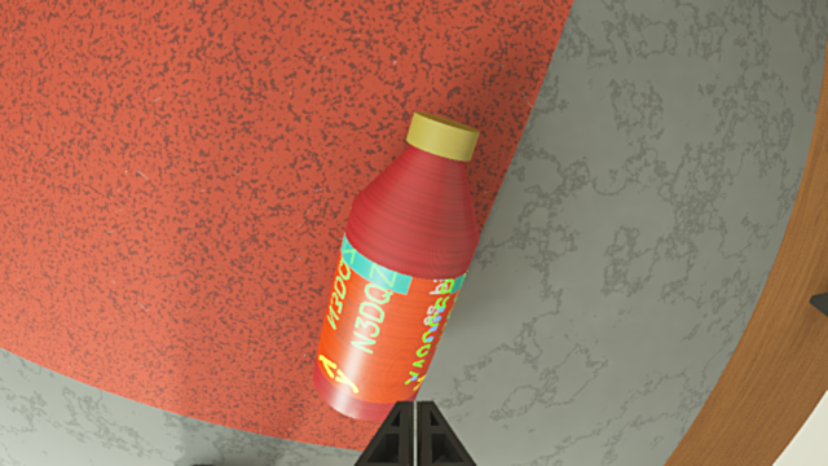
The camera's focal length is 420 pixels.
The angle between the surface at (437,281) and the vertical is 72°.
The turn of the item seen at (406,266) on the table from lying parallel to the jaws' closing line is 73°.
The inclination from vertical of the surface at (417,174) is 45°.
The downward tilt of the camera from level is 64°.
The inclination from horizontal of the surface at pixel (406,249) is 15°.
